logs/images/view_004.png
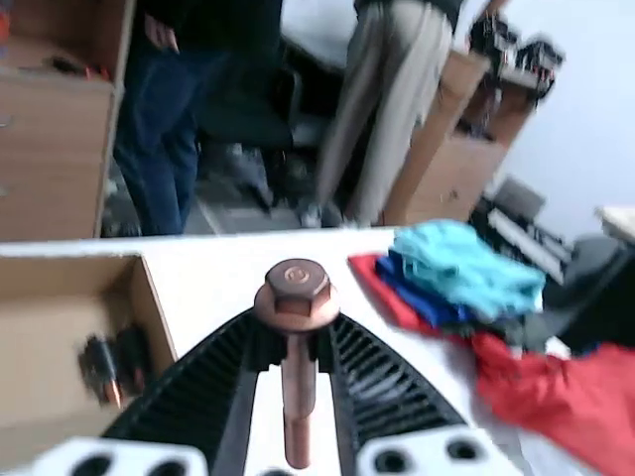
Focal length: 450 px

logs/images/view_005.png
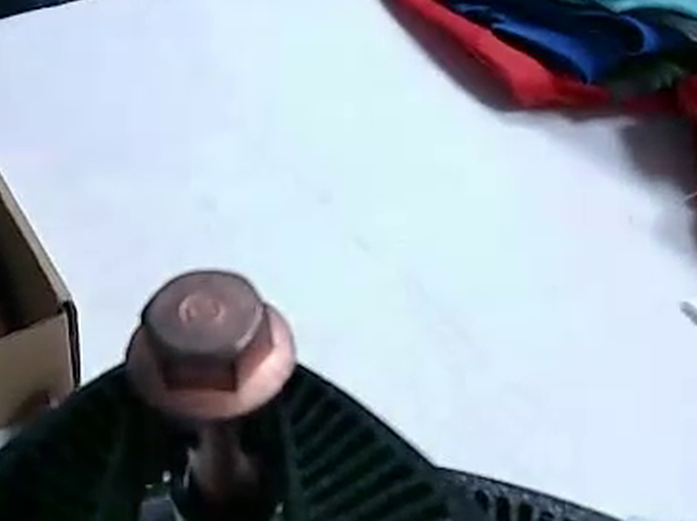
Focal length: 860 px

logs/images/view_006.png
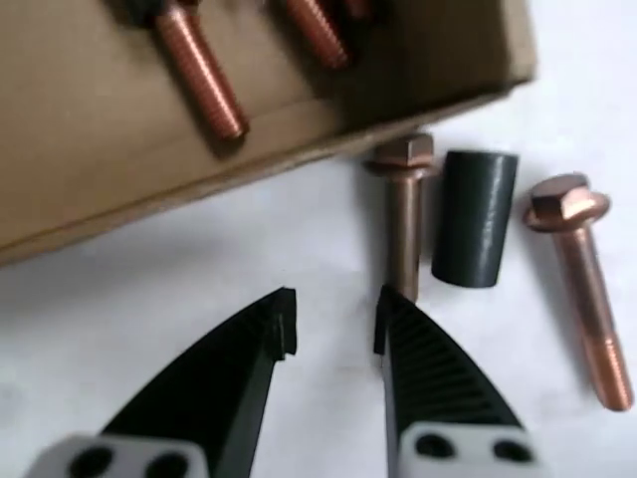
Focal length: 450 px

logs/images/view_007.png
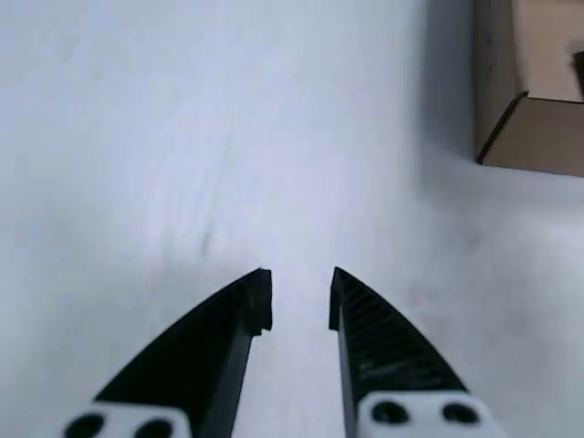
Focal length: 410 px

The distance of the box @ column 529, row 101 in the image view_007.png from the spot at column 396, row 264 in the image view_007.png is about 3.3 inches.
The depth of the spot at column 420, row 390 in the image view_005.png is 13.3 inches.
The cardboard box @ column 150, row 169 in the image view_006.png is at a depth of 4.8 inches.
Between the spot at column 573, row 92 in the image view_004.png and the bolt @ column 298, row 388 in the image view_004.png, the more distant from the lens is the spot at column 573, row 92 in the image view_004.png.
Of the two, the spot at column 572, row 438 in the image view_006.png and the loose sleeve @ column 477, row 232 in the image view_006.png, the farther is the spot at column 572, row 438 in the image view_006.png.
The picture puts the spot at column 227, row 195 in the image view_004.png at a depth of 85.0 inches.
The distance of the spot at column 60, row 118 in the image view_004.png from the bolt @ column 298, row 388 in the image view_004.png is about 44.2 inches.
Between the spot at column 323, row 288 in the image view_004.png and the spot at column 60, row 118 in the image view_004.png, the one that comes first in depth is the spot at column 323, row 288 in the image view_004.png.
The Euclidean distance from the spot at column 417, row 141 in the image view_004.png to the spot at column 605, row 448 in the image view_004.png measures 69.2 inches.
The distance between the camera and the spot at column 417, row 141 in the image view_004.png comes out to 79.3 inches.
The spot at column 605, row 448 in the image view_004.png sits 15.0 inches from the camera.
